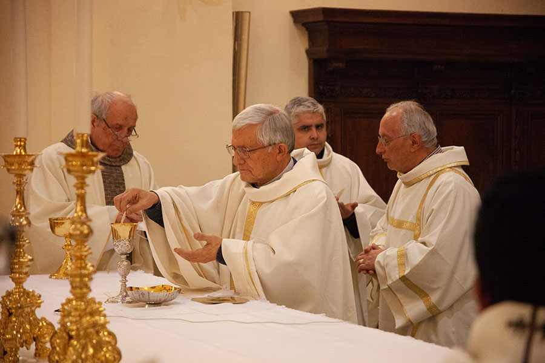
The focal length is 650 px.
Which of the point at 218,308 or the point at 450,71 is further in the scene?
the point at 450,71

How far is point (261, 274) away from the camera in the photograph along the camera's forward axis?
3.25 metres

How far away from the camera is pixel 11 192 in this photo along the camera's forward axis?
434 centimetres

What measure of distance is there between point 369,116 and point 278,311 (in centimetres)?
507

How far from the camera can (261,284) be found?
10.7 ft

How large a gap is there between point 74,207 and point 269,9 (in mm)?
3592

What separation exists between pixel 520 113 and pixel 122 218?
582 centimetres

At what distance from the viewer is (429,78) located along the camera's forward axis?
756 cm

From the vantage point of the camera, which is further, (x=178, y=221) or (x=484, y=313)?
(x=178, y=221)

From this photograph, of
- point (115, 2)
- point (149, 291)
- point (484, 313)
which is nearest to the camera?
point (484, 313)

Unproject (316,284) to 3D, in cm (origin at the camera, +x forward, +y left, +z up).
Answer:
(336, -23, -54)

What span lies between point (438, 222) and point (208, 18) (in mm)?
3495

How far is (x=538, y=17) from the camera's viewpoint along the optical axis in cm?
736

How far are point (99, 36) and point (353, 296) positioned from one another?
12.5 feet

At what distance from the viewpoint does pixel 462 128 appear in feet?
25.3

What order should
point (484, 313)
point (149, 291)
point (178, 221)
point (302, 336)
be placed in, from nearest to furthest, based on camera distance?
point (484, 313)
point (302, 336)
point (149, 291)
point (178, 221)

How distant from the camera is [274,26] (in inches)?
284

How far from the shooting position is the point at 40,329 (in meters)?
2.07

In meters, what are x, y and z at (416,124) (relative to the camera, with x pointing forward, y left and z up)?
(4.38, -0.98, 0.38)

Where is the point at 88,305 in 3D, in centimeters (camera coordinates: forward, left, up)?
(170, 48, -33)

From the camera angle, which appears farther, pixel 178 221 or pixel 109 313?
pixel 178 221

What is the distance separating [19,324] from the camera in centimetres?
204

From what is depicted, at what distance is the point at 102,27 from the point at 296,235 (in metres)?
3.61
